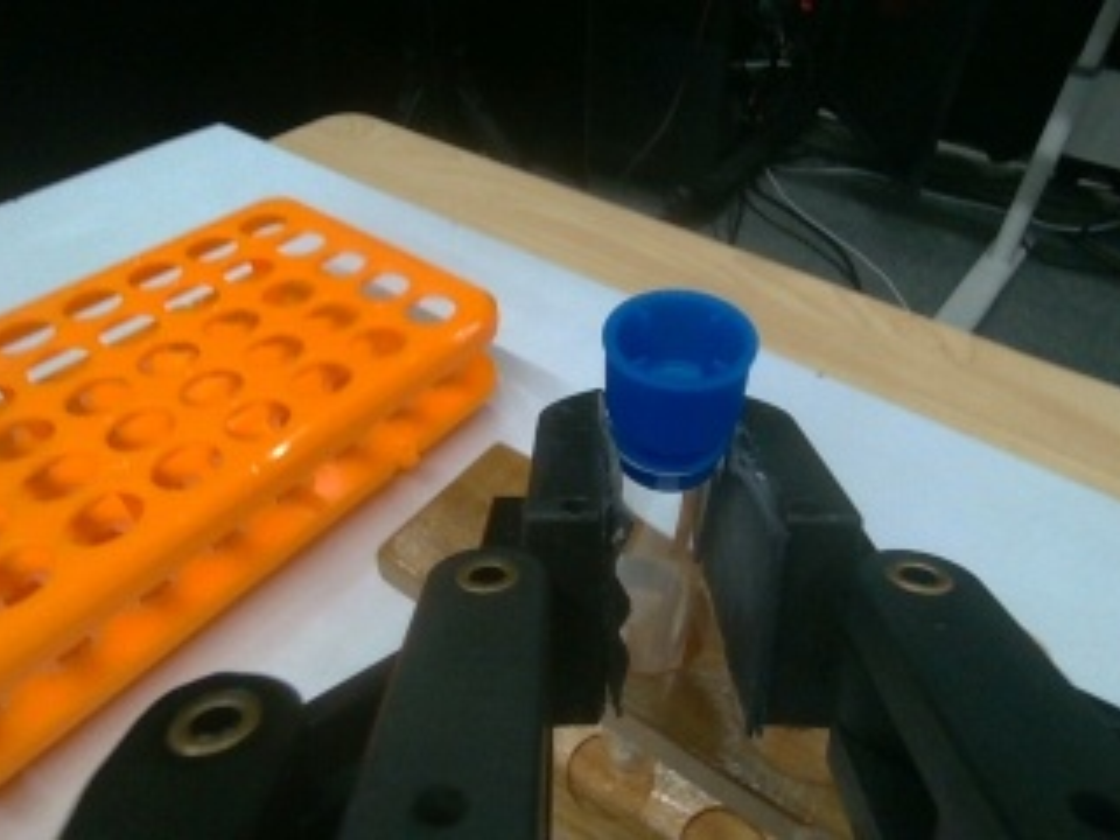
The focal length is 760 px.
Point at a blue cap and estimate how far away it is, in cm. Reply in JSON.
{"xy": [680, 337], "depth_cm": 8.5}
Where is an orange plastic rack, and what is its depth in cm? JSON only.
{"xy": [106, 453], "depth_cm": 20.1}
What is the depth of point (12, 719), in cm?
17.6
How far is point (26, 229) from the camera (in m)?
0.376
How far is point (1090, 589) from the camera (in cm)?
23.4
